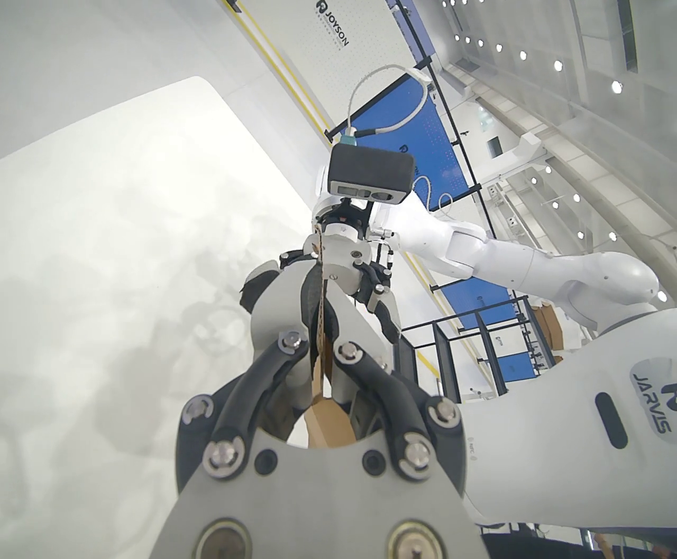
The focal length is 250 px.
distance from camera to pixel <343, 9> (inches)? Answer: 78.5 inches
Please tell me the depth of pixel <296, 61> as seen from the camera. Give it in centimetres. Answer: 233.7 centimetres
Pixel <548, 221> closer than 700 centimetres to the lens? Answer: yep
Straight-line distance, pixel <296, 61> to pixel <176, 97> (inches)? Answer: 104.5 inches
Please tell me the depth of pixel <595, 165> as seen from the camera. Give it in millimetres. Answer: 3616 millimetres
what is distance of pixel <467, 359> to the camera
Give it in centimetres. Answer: 386.7 centimetres
